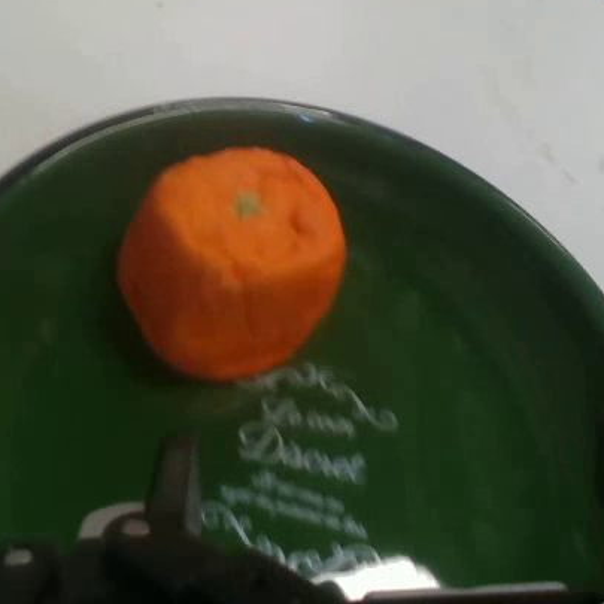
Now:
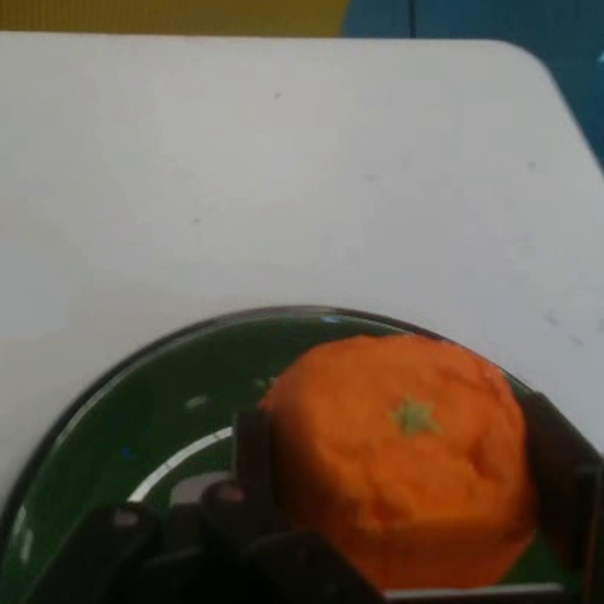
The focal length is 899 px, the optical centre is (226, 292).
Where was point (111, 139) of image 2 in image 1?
out of view
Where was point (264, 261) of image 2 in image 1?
[235, 58]
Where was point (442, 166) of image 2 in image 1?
out of view
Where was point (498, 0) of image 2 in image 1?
out of view
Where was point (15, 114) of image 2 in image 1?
out of view
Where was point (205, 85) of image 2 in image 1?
out of view
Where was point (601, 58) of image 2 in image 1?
out of view
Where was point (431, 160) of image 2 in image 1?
out of view
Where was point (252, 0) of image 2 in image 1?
out of view
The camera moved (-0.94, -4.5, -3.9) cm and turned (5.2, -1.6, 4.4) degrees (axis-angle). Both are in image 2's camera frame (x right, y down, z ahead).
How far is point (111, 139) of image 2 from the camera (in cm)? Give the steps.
Same point in image 1: out of view, so can't triangulate
Estimated depth ~ 41.9 cm
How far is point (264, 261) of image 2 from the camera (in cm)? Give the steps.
Same point in image 1: (235, 58)
Lens distortion: small
With the camera's turn undone = (235, 58) rotated by (-5.2, 1.6, -4.4) degrees = (245, 142)
Disparity in y = 142 - 261 = -119 px
Pixels from centre = 142 - 292 = -150 px
Depth = (focal length * move down - pixels from centre * move ahead) / disparity = (899 * (-4.5) - (-150) * (-3.9)) / (-119) = (-4045.5 - 585) / (-119) = -4630.5 / (-119) = 38.9 cm
